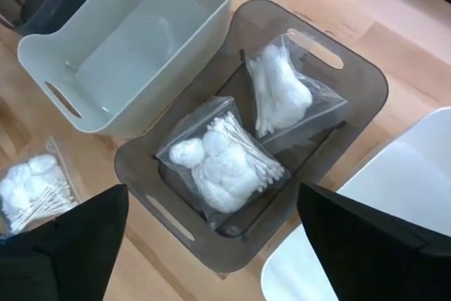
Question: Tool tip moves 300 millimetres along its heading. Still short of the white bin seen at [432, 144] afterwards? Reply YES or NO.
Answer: NO

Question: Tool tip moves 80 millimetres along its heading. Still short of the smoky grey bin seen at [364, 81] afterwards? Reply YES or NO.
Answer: YES

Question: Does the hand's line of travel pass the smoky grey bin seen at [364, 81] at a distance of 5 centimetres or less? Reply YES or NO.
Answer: NO

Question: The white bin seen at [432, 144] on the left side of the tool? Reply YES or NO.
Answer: NO

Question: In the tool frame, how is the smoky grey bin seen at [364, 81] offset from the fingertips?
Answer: 120 millimetres right, then 33 millimetres up, then 119 millimetres forward

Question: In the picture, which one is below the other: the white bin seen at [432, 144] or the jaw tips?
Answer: the jaw tips

